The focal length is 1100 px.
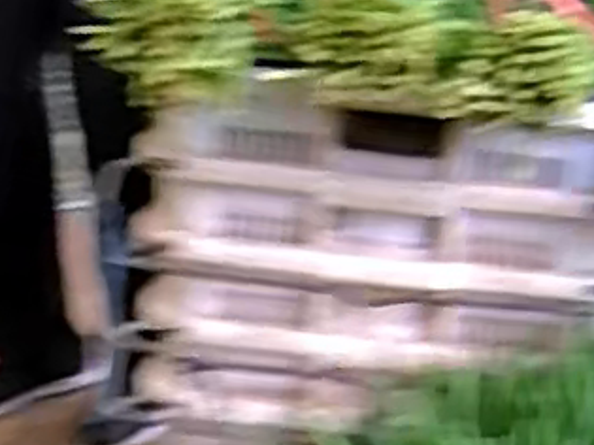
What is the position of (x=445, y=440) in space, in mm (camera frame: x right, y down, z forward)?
(113, 168, 834)

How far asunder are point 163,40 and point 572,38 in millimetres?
294

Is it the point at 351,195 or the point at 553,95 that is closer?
the point at 553,95

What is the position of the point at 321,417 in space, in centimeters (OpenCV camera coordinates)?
(2.3, 17.7, 100.3)

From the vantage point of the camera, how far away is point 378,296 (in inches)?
38.28

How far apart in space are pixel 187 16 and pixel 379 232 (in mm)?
253

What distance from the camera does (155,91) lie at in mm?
837

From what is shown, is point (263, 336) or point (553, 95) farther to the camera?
point (263, 336)

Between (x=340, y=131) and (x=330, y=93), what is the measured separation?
111 mm

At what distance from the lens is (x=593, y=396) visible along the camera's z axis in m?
0.822

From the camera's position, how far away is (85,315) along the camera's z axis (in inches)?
65.71

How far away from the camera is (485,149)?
0.921 meters

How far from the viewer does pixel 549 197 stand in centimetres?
93.3

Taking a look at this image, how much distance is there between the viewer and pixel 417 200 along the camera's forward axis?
0.943m

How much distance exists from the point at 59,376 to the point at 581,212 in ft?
3.217

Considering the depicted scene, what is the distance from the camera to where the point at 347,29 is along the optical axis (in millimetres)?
825

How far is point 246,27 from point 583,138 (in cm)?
29.3

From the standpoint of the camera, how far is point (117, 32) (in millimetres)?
827

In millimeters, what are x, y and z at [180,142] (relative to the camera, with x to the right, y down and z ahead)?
(-98, -69, 1007)

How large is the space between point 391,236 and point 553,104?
0.220 meters
